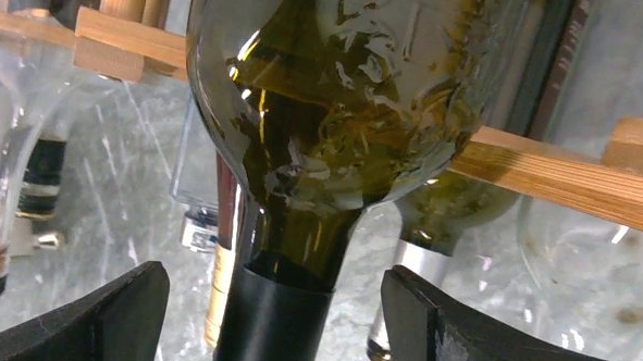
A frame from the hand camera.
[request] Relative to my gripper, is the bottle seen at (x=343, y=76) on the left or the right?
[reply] Right
